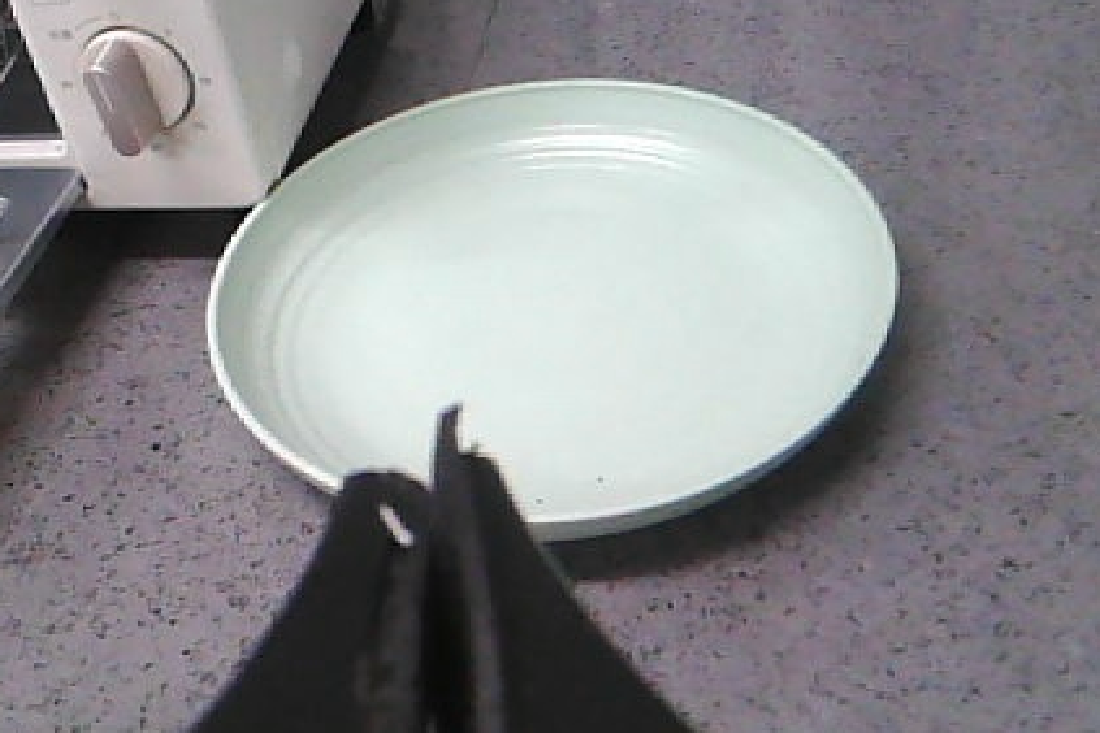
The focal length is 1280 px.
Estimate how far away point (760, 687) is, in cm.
28.4
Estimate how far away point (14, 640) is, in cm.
32.7
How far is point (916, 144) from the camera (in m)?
0.432
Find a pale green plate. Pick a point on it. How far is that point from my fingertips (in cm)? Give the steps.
Where the fingertips would meet: at (433, 565), depth ≈ 11.7 cm
Pale green plate: at (563, 297), depth ≈ 39.1 cm
Forward = object depth - fingertip depth = 39.1 - 11.7 = 27.4 cm
Right of the fingertips ≈ 4.7 cm
Down from the fingertips ≈ -0.6 cm
Distance = √(forward² + right² + down²) = √(27.4² + 4.7² + (-0.6)²) = 27.8 cm
